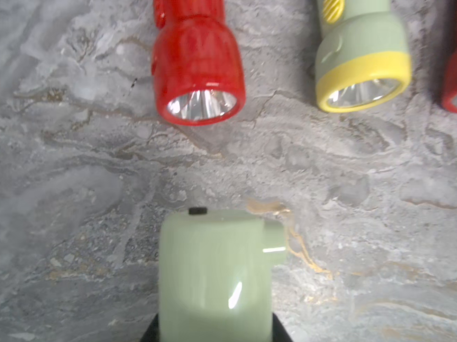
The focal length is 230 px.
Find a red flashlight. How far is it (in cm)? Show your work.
Position in the image: (195, 65)
Edge pixels: (151, 65), (240, 55)
Size in pixels = sqrt((240 - 151)**2 + (65 - 55)**2) = 90 px
Real size ~ 4.2 cm
Depth = focal length * real size / size in pixels = 230 * 4.2 / 90 = 10.7 cm
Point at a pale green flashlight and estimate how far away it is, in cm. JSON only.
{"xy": [364, 59], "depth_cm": 11.7}
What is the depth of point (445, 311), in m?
0.165
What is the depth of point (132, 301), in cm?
13.3
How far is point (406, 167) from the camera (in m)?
0.164
